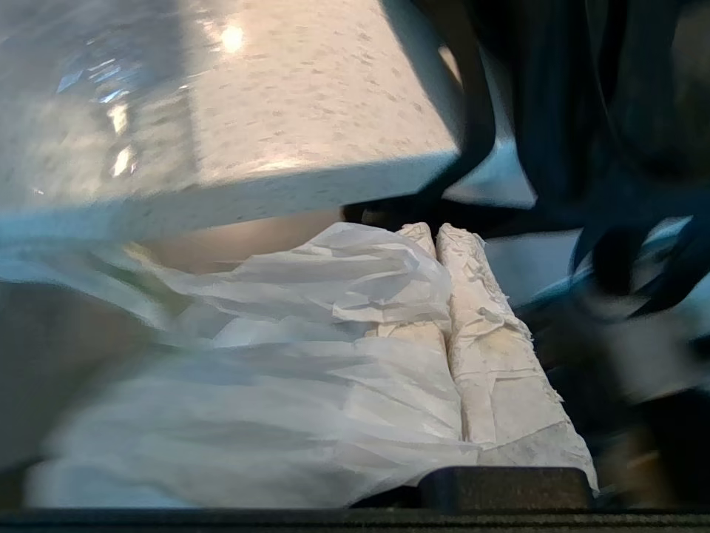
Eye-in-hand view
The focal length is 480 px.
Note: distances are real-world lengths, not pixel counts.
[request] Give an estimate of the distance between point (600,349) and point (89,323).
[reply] 44.0 inches.
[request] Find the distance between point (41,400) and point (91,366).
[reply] 3.7 inches.
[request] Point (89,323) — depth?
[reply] 38.1 inches.
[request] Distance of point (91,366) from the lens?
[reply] 37.0 inches.
